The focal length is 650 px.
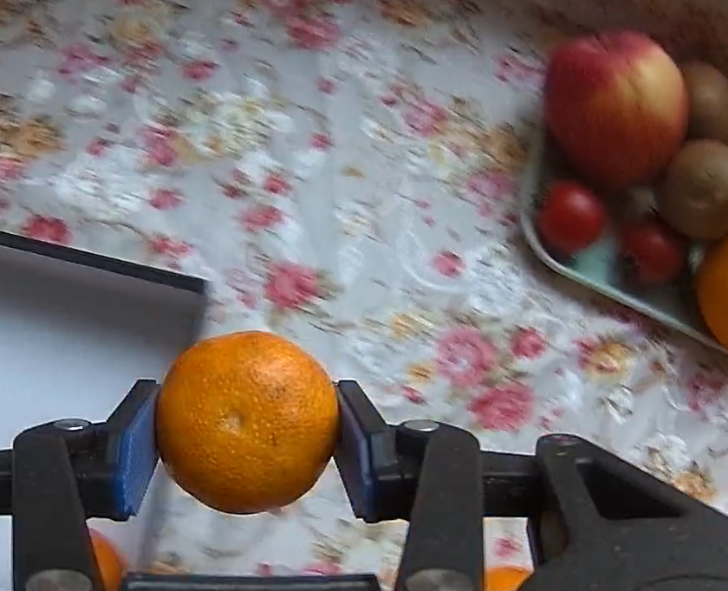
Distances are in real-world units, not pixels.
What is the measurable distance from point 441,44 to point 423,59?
0.057ft

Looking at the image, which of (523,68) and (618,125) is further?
(523,68)

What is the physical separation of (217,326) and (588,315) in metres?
0.18

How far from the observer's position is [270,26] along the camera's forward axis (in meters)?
0.32

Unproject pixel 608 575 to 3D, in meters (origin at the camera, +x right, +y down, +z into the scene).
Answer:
(0.029, 0.032, 0.065)

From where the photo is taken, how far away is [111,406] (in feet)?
0.79

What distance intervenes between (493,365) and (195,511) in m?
0.14

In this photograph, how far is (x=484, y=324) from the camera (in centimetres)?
29.2

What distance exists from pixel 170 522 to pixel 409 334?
0.420ft

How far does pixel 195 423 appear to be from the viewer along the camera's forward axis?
11.8 centimetres

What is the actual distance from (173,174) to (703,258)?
26.5cm

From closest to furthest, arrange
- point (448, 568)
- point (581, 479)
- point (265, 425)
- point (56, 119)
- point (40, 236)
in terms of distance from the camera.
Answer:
1. point (448, 568)
2. point (581, 479)
3. point (265, 425)
4. point (40, 236)
5. point (56, 119)

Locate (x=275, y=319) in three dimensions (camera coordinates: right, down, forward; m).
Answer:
(-0.037, 0.010, 0.273)

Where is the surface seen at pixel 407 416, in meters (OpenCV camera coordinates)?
(0.019, 0.051, 0.271)

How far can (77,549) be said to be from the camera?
65 mm

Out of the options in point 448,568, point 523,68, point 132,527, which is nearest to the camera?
point 448,568

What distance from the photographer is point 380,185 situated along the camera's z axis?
0.996ft

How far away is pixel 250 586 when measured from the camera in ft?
0.21

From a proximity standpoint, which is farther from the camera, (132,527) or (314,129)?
(314,129)

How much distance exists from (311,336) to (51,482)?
19.6cm

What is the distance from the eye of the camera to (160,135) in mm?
291

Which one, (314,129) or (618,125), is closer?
(618,125)

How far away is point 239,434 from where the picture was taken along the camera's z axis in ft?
0.38
